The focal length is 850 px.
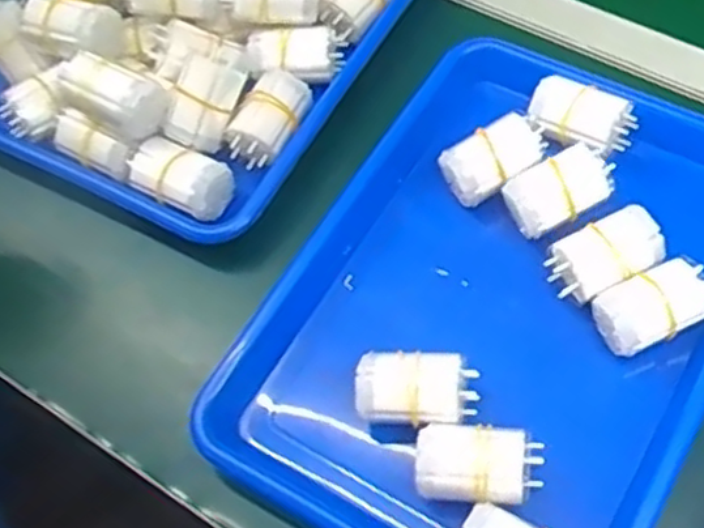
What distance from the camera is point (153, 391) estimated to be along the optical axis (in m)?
0.547

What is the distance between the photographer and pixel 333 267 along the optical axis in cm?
53.0

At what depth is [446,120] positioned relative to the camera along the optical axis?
1.885 feet

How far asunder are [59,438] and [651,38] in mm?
900

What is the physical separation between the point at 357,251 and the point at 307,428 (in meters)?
0.115

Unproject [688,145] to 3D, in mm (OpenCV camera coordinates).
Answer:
(214, -75, 524)

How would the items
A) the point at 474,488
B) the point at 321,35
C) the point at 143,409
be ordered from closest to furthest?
the point at 474,488 < the point at 143,409 < the point at 321,35

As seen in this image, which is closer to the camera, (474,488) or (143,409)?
(474,488)

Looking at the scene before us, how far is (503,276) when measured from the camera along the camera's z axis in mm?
526

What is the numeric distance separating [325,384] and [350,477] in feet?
0.186

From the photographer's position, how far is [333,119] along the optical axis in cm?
57.6

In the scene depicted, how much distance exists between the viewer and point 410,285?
52.3 cm

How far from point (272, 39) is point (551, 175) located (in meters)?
0.219

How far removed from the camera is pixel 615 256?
47.5 cm

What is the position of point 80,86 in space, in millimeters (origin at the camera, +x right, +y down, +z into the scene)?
(-166, -109, 548)

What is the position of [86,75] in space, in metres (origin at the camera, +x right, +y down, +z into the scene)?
(-0.163, -0.117, 0.552)

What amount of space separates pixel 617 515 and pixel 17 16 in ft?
1.610

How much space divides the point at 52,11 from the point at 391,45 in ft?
0.735

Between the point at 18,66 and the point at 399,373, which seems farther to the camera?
the point at 18,66

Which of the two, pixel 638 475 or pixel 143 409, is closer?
pixel 638 475

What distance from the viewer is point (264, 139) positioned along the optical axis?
0.561 meters

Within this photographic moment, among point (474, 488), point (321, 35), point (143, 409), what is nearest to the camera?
point (474, 488)

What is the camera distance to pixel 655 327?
0.451 m
